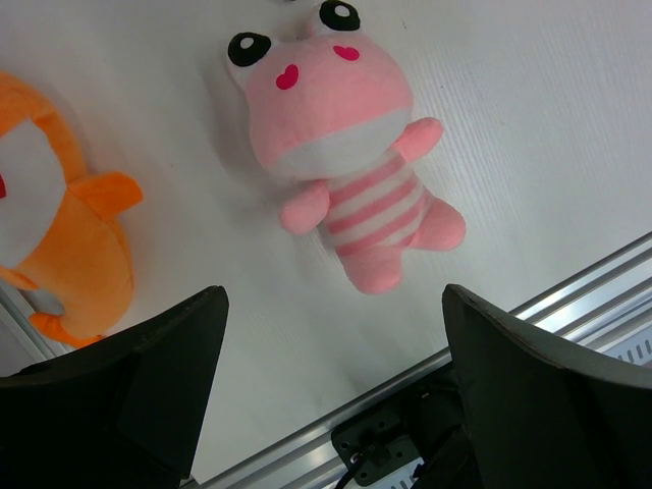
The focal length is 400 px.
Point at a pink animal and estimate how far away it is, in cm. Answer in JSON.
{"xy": [329, 97], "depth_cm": 23.2}
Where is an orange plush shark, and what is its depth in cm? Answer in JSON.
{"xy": [64, 247], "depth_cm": 24.3}
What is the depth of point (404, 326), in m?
0.369
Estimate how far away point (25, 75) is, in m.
0.281
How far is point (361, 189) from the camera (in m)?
0.268
